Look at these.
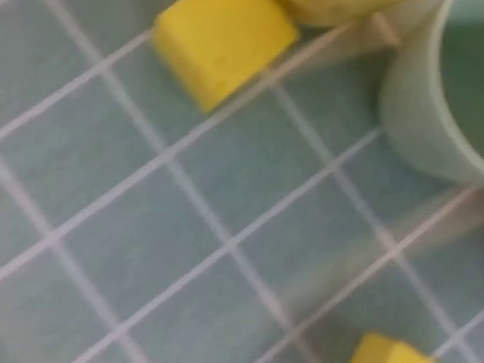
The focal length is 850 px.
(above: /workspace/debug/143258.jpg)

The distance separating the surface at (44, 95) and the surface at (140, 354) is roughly 10 centimetres.
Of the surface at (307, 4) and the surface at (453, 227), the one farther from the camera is the surface at (453, 227).
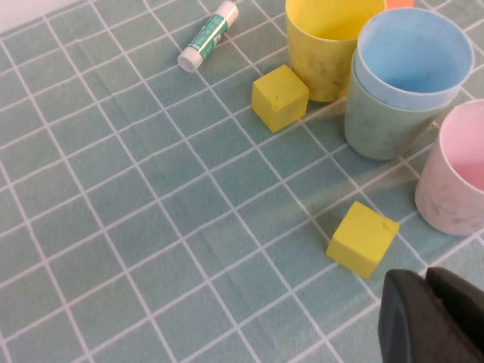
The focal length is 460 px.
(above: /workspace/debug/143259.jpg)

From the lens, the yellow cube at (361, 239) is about 32 centimetres away.
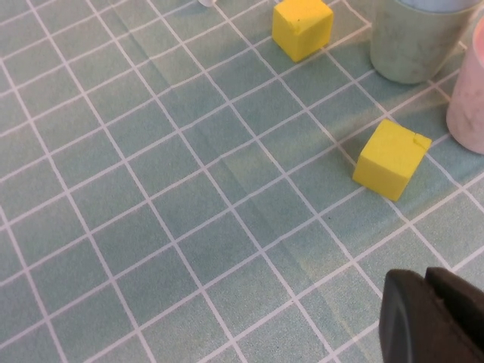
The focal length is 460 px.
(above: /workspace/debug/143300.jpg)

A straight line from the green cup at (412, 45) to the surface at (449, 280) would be 26 centimetres long.
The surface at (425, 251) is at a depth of 31 centimetres.
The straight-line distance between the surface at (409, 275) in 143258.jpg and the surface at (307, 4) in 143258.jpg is 11 centimetres.
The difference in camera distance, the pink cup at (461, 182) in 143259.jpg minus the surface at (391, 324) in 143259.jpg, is 18 centimetres.
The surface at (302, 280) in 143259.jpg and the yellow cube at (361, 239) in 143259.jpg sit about 6 centimetres from each other.
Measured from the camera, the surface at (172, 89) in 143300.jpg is 38 centimetres away.
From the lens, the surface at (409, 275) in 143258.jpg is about 32 centimetres away.
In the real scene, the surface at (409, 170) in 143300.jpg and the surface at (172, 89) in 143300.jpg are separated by 20 centimetres, point to point.
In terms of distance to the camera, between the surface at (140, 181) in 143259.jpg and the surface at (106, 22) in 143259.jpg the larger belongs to the surface at (106, 22) in 143259.jpg.
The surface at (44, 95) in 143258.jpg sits 31 centimetres from the camera.
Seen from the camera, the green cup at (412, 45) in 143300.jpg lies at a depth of 32 centimetres.
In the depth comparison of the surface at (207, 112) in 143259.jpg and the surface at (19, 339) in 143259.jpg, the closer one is the surface at (19, 339) in 143259.jpg.
